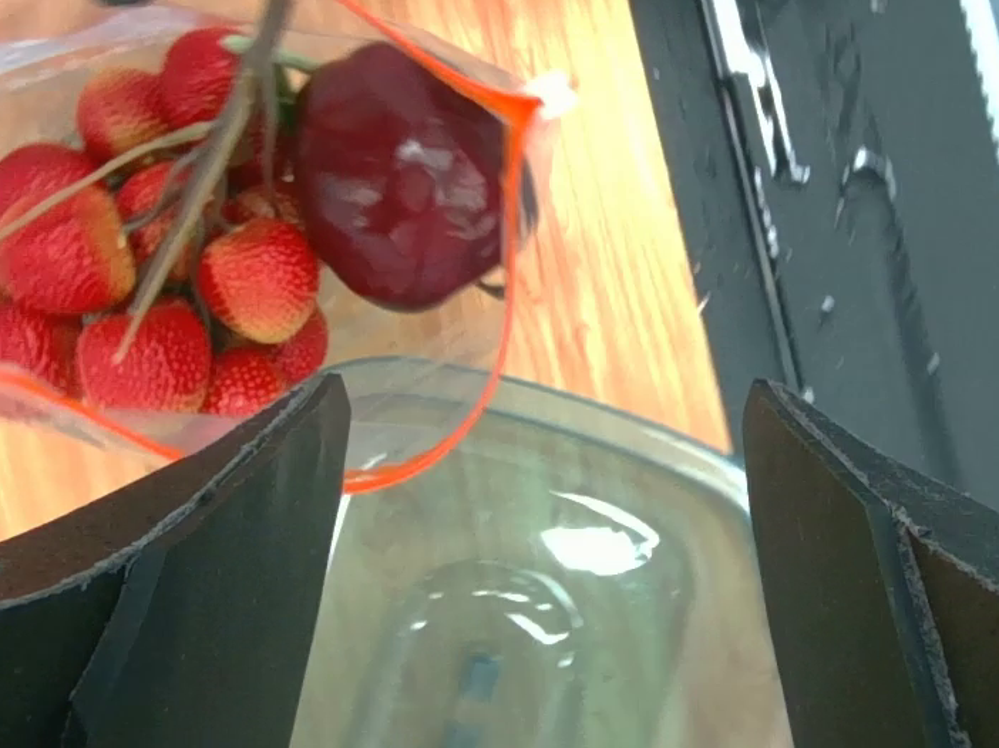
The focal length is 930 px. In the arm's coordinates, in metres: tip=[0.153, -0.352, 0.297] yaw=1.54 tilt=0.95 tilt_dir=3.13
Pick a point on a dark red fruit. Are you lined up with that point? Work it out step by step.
Dark red fruit: at (400, 177)
Going straight down, the gripper lands at: (566, 377)
Offset right in the image ≈ -0.048 m
Offset up in the image ≈ 0.062 m
Image right, in the arm's axes = (cos(yaw), sin(yaw)) = (cos(1.54), sin(1.54)) = (0.031, 1.000)
Image up, in the arm's axes = (-sin(yaw), cos(yaw)) = (-1.000, 0.031)
Move = offset right × image right + offset up × image up = -0.048 × (0.031, 1.000) + 0.062 × (-1.000, 0.031) = (-0.063, -0.046) m
Target = tip + move = (0.153, -0.352) + (-0.063, -0.046) = (0.090, -0.398) m
Length of the move = √((-0.063)² + (-0.046)²) = 0.078 m
Lined up (within 0.02 m)? 0.078 ≥ 0.02, so no
